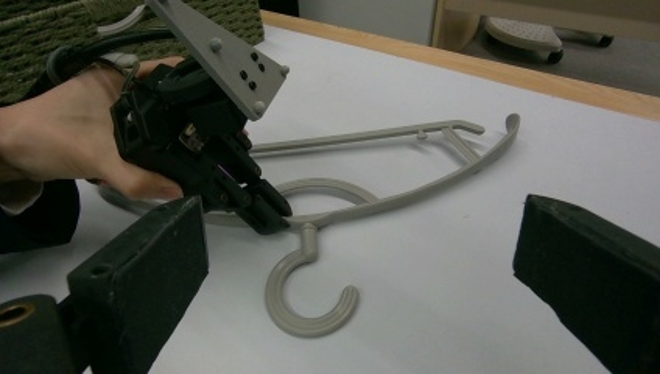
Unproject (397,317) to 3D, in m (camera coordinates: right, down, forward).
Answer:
(0.044, 0.084, 0.218)

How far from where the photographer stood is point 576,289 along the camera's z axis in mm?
71

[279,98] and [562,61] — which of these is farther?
[562,61]

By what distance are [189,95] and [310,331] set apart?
156mm

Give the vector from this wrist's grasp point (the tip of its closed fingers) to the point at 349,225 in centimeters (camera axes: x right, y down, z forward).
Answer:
(0.7, 2.4, 16.0)

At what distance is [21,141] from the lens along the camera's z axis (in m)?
0.20

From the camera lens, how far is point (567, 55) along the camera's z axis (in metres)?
1.63

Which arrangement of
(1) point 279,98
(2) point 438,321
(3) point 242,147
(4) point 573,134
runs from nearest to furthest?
(2) point 438,321 < (3) point 242,147 < (4) point 573,134 < (1) point 279,98

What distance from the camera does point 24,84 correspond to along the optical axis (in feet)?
1.11

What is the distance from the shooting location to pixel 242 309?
9.00 inches

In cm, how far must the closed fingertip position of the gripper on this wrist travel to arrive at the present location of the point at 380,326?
13.3

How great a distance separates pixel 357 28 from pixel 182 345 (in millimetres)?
1660

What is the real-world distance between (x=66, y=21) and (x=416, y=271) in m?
0.42

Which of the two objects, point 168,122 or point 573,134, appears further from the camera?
point 573,134

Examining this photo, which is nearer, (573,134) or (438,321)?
(438,321)

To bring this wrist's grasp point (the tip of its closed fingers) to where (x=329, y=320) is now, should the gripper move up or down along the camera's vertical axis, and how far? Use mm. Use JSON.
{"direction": "down", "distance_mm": 79}

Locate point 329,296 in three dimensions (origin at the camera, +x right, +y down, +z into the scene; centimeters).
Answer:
(0.0, 7.5, 23.1)

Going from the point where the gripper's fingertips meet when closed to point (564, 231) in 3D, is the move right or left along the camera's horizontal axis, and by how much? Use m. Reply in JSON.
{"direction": "right", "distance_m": 0.042}

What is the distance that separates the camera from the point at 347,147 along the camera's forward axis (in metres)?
0.34

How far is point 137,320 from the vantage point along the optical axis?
0.07 metres

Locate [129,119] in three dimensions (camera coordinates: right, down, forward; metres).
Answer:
(-0.112, -0.038, 0.189)

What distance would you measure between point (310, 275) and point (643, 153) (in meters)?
0.32

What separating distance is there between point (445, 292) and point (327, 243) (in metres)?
0.09

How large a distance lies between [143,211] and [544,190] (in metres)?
0.34

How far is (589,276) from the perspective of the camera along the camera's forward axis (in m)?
0.07

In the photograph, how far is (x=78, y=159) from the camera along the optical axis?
197 mm

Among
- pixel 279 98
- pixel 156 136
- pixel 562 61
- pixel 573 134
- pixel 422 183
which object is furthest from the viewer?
pixel 562 61
